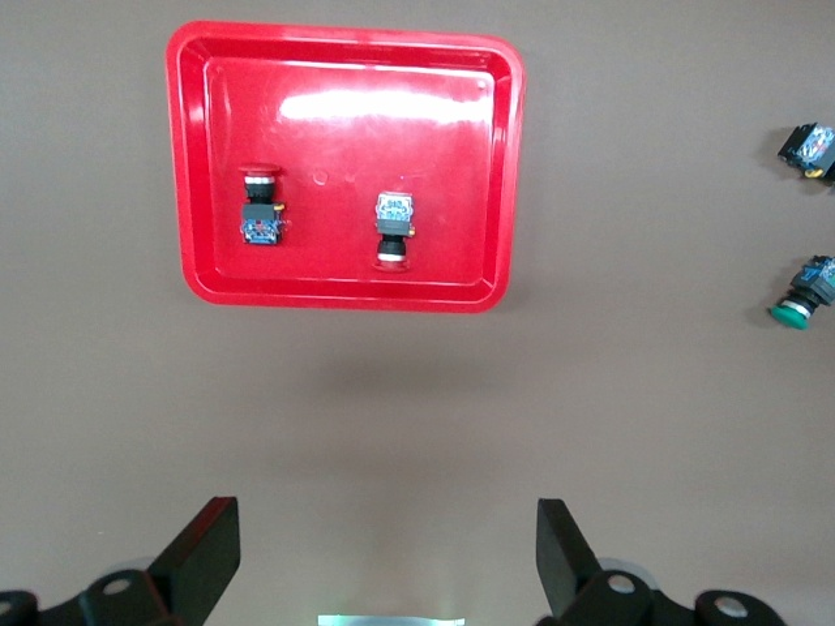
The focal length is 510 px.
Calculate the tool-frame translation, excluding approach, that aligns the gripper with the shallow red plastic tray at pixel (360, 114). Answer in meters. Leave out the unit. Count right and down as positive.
[-0.051, -0.235]
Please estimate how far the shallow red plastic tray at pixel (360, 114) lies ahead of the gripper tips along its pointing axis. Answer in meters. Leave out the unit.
0.358
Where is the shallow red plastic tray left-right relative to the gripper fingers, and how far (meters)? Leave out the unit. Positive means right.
-0.051
